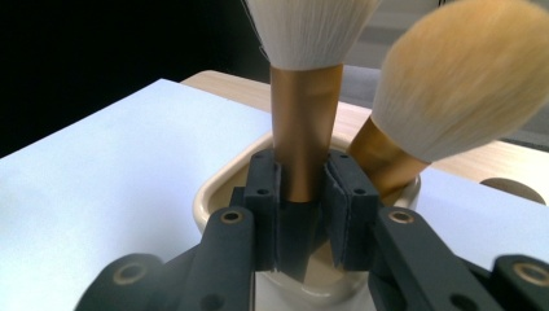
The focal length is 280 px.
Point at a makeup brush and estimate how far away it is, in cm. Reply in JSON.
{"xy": [462, 91], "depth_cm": 8.0}
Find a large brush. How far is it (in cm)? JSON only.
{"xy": [310, 29], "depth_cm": 6.7}
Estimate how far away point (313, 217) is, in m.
0.09
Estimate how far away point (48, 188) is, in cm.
32.5
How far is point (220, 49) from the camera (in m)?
1.10
